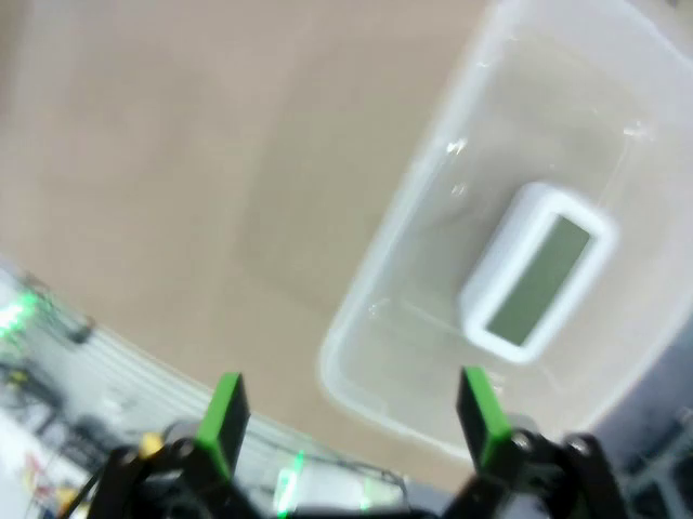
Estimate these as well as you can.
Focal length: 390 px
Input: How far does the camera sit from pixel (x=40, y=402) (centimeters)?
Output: roughly 71.4 centimeters
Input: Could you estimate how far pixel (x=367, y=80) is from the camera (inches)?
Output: roughly 11.0 inches
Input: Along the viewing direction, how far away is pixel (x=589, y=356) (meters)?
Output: roughly 0.339 meters
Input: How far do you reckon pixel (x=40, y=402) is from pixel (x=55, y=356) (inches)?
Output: roughly 6.3 inches
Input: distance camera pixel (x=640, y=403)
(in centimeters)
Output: roughly 139.8 centimeters
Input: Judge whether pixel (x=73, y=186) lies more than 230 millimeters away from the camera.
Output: yep
